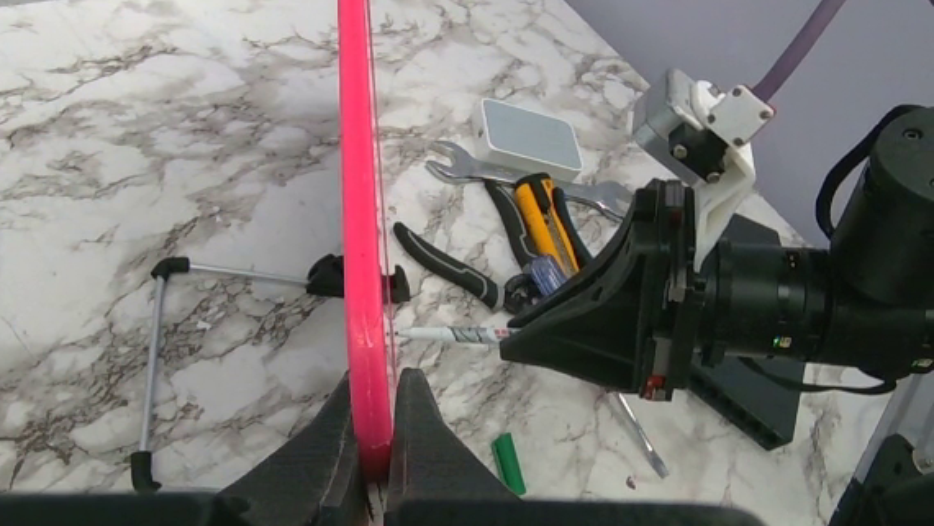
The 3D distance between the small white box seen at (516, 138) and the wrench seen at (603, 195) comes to 10.9 centimetres.
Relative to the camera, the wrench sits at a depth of 63.1 centimetres.
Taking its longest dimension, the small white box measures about 10.7 centimetres.
